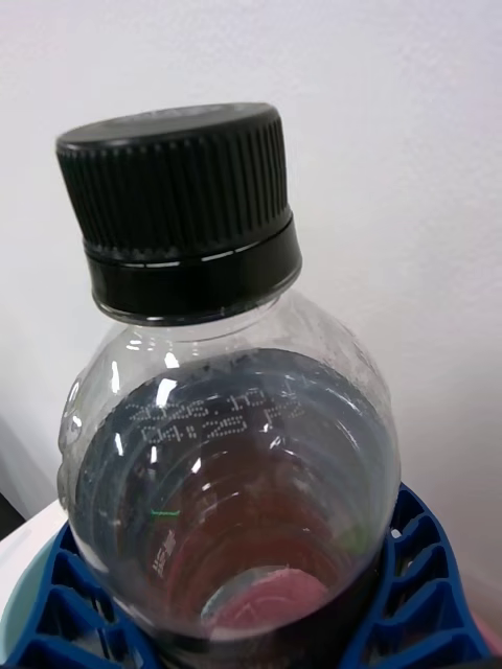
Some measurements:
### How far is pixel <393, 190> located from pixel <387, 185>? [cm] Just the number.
0.5

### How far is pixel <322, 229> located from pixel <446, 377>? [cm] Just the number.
13.5

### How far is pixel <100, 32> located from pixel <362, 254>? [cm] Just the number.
23.6

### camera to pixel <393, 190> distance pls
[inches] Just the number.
9.4

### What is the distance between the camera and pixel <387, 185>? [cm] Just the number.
23.9

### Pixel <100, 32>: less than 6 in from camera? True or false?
False

